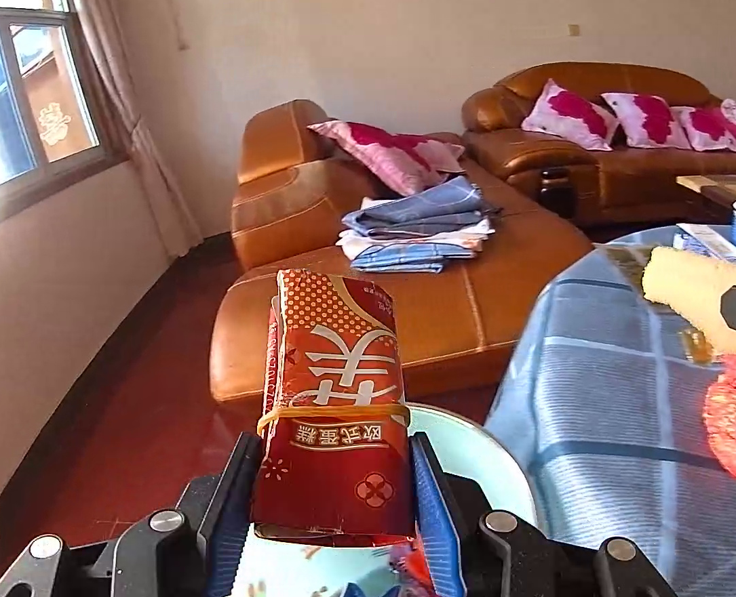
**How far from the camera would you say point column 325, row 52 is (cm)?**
229.4 centimeters

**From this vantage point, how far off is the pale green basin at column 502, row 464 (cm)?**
24.8 centimeters

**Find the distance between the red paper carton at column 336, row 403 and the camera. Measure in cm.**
12.0 centimeters

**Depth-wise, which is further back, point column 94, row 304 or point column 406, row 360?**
Point column 94, row 304

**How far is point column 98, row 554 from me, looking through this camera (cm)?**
6.0 centimeters

